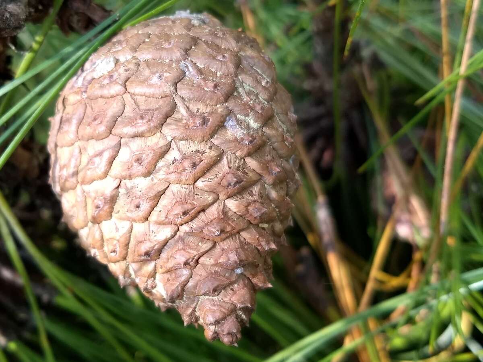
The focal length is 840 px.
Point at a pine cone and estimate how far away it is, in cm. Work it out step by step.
Location: (180, 166)
Opposite edges: (152, 21), (212, 339)
Size in the image = sqrt((212 - 152)**2 + (339 - 21)**2) = 324 px
Physical size ~ 8.0 cm
Distance from the camera = focal length * physical size / size in the image = 840 * 8.0 / 324 = 20.7 cm
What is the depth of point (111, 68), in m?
0.216
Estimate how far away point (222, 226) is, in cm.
19.9
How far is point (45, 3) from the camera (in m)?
0.229
